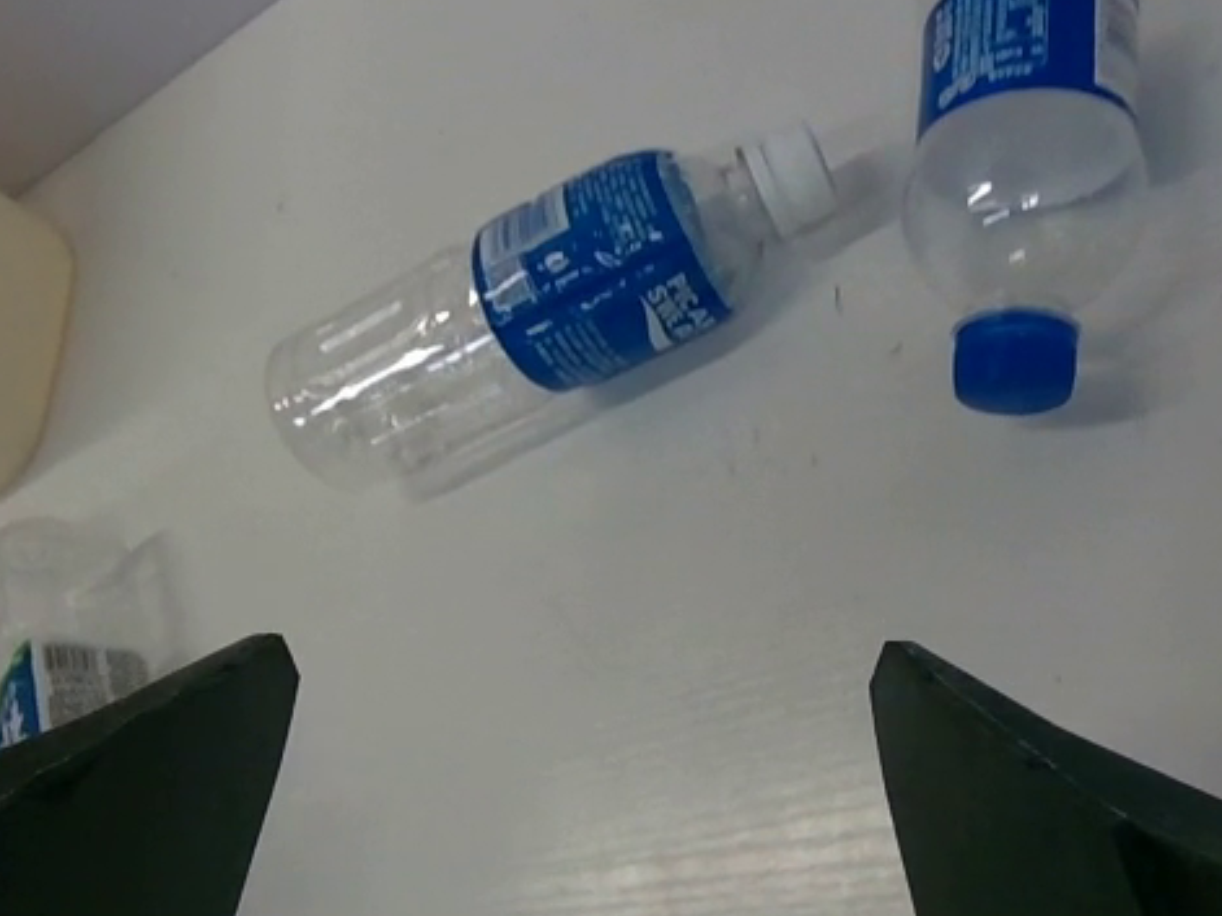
Answer: to be horizontally centred in the photo, the blue cap at (1013, 356) moves left.
For the blue-capped bottle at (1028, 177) versus the blue cap at (1013, 356) in the camera frame, the vertical direction is up.
